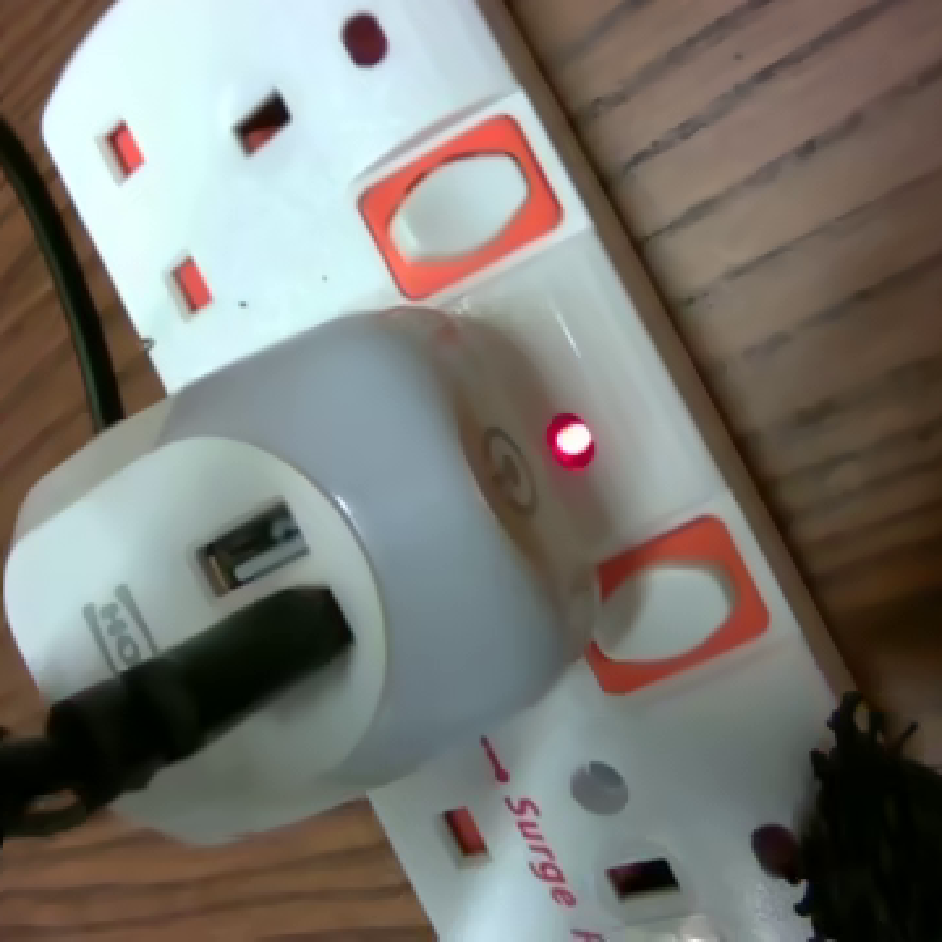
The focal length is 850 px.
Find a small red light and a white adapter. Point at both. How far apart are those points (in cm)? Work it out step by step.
Small red light: at (569, 433), depth ≈ 10.2 cm
White adapter: at (325, 469), depth ≈ 7.7 cm
Offset in the image plane ≈ 2.7 cm
Depth offset = 10.2 − 7.7 = 2.5 cm
Total distance = √(offset in the image plane² + depth offset²) = √(2.7² + 2.5²) = 3.7 cm
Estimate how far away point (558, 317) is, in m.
0.101
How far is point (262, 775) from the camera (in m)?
0.086
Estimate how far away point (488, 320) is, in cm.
10.2
